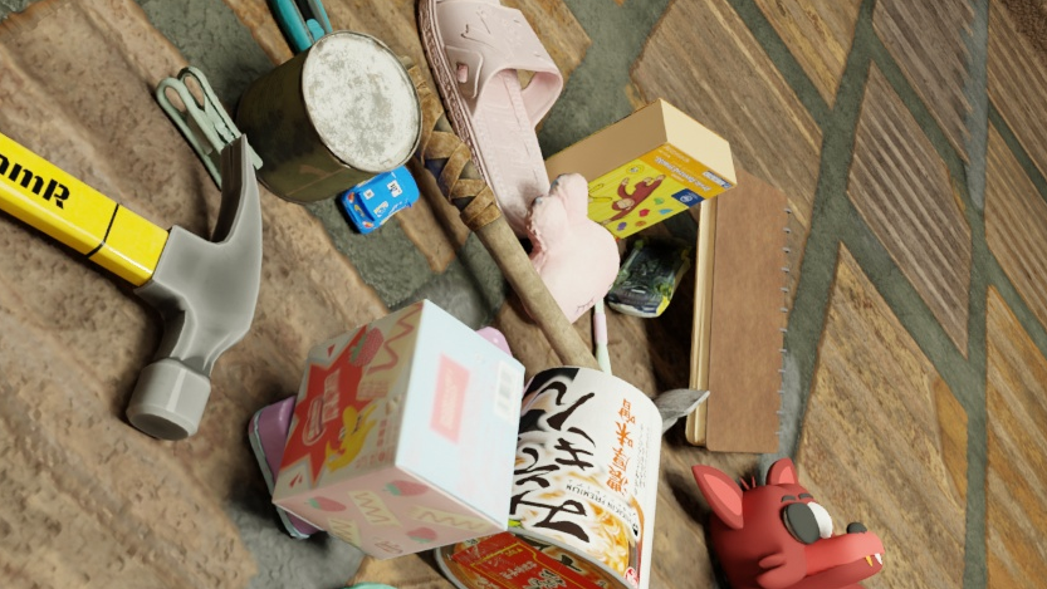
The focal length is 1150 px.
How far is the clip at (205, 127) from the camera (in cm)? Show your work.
Edges: (155, 87), (222, 180)
Actual size parallel to the image plane ≈ 6.8 cm
Apparent size = √((222 - 155)² + (180 - 87)²) = 115 px
Distance = focal length · actual size / apparent size = 1150 · 6.8 / 115 = 68.0 cm
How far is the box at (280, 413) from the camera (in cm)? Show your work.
Edges: (280, 526), (494, 328)
Actual size parallel to the image plane ≈ 17.4 cm
Apparent size = √((494 - 280)² + (526 - 328)²) = 292 px
Distance = focal length · actual size / apparent size = 1150 · 17.4 / 292 = 68.5 cm
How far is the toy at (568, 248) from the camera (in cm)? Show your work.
Edges: (545, 193), (599, 300)
Actual size parallel to the image plane ≈ 8.8 cm
Apparent size = √((599 - 545)² + (300 - 193)²) = 120 px
Distance = focal length · actual size / apparent size = 1150 · 8.8 / 120 = 84.3 cm
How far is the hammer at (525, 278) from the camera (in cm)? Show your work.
Edges: (406, 62), (703, 401)
Actual size parallel to the image plane ≈ 30.7 cm
Apparent size = √((703 - 406)² + (401 - 62)²) = 451 px
Distance = focal length · actual size / apparent size = 1150 · 30.7 / 451 = 78.3 cm
